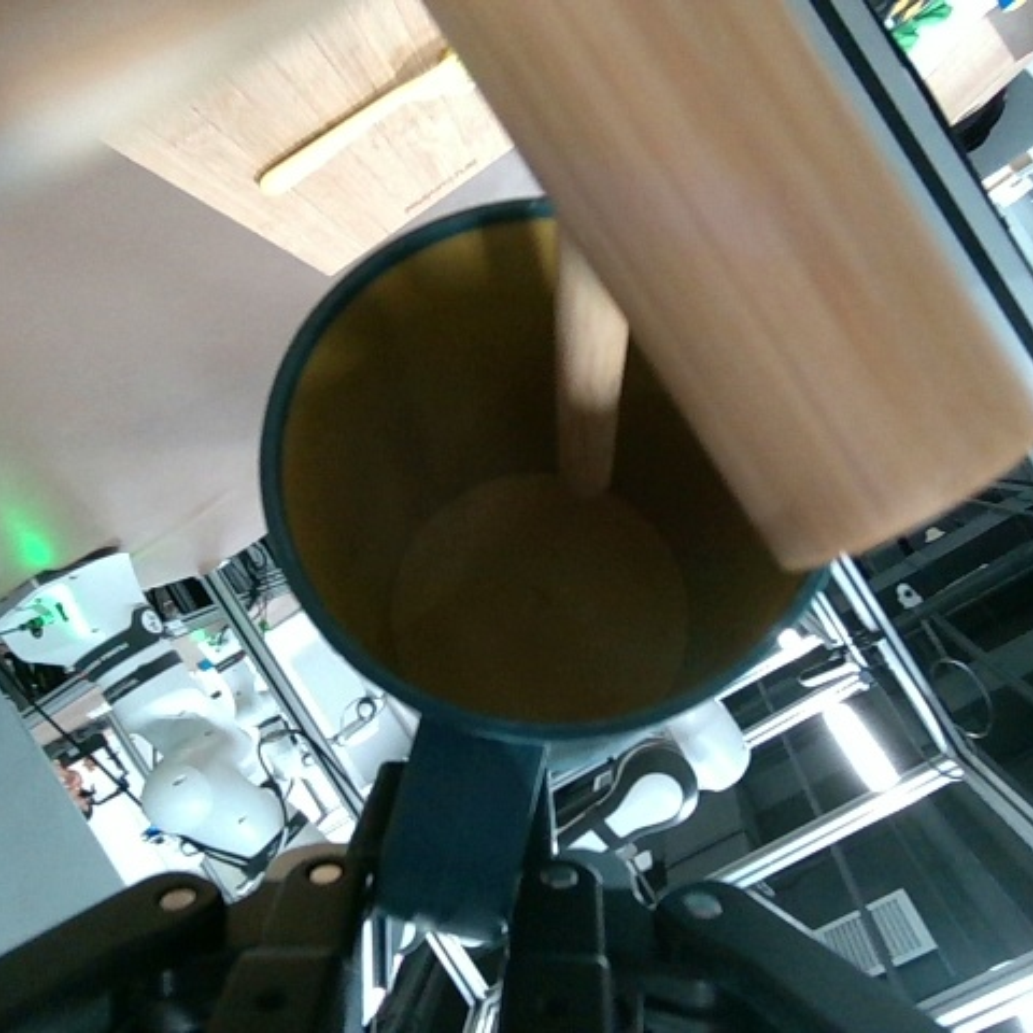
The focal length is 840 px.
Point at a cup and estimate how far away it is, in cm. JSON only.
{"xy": [539, 618], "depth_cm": 17.5}
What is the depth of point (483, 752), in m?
0.126
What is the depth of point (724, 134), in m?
0.069
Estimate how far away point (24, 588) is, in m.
1.104
